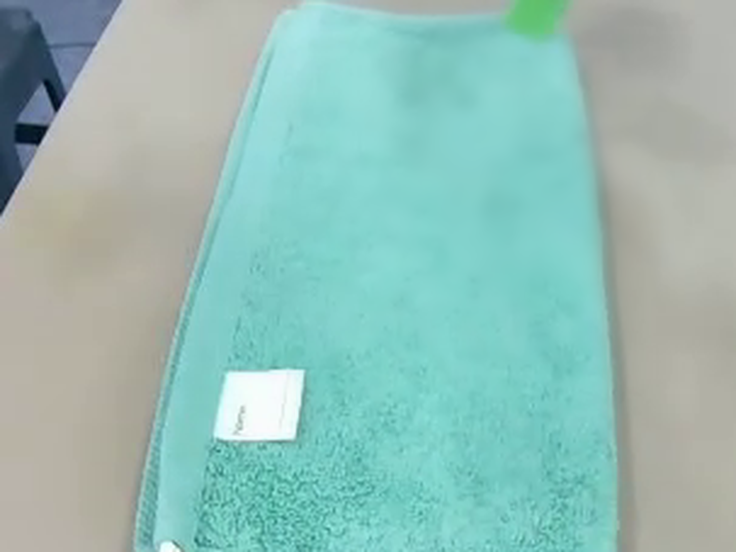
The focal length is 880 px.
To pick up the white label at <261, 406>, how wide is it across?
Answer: 3.0 centimetres.
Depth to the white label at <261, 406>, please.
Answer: 32.9 centimetres.
